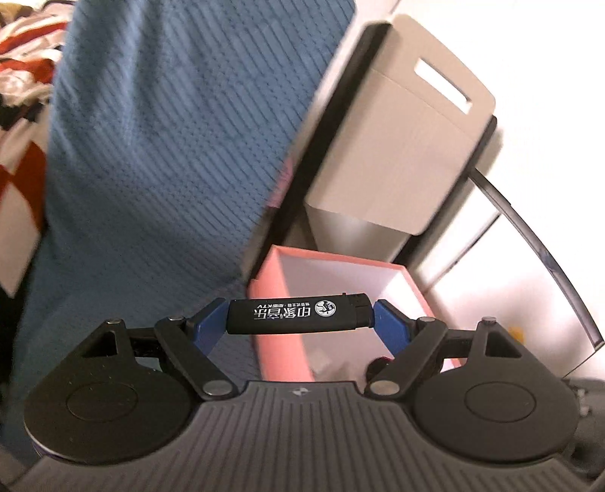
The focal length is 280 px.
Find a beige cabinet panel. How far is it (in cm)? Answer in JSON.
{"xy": [397, 151], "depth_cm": 43.6}
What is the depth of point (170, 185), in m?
0.359
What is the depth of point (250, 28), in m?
0.264
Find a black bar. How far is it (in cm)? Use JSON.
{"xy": [529, 235], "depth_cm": 43.6}
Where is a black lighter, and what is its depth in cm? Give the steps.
Location: (299, 314)
Edges: (227, 319), (373, 310)
Apparent span = √((373 − 227)² + (319 − 310)²) = 146 px
True span ≈ 7.1 cm
Depth = focal length × true span ÷ apparent span = 280 × 7.1 ÷ 146 = 13.6 cm
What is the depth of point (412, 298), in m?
0.547
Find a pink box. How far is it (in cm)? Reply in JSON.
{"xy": [277, 357], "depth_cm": 37.0}
